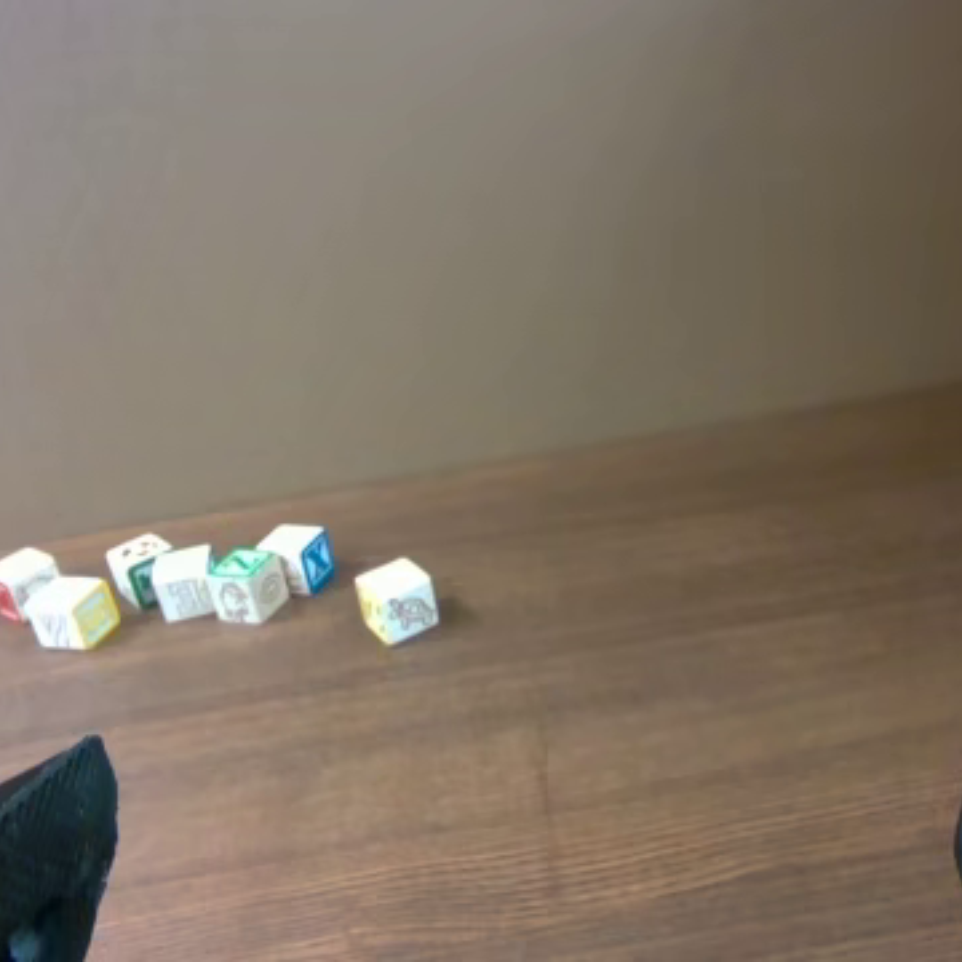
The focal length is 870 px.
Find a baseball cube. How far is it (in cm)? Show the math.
Location: (396, 589)
Edges: (363, 615), (432, 586)
Span in pixels = √((432 - 363)² + (615 - 586)²) = 75 px
True span ≈ 3.9 cm
Distance = focal length × true span / span in pixels = 870 × 3.9 / 75 = 45.2 cm
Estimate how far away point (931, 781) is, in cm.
32.7
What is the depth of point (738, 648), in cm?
41.4
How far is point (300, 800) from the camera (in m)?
0.356
